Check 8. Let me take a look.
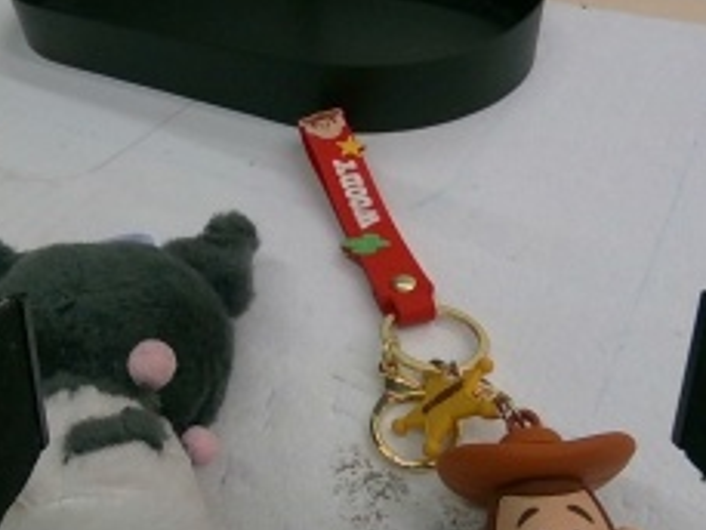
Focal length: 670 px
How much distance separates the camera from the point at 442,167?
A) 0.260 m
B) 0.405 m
A)
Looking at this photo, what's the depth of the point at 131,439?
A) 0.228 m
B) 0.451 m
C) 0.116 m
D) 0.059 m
C)
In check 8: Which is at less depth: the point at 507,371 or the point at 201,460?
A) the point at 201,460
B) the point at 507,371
A)
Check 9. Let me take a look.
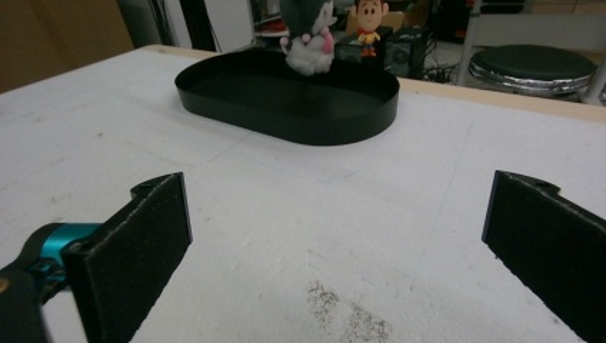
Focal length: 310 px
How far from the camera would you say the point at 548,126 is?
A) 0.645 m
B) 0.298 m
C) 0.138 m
B)
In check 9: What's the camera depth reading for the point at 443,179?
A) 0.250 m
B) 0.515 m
A)
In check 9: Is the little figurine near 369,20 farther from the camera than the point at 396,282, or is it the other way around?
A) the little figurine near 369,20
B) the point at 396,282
A)
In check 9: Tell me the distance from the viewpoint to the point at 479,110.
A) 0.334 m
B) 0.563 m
A)
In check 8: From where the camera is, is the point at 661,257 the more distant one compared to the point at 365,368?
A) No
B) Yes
B)
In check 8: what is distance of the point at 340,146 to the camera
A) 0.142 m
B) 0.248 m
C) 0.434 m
B)
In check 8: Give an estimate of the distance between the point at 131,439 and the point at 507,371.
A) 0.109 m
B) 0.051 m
A)
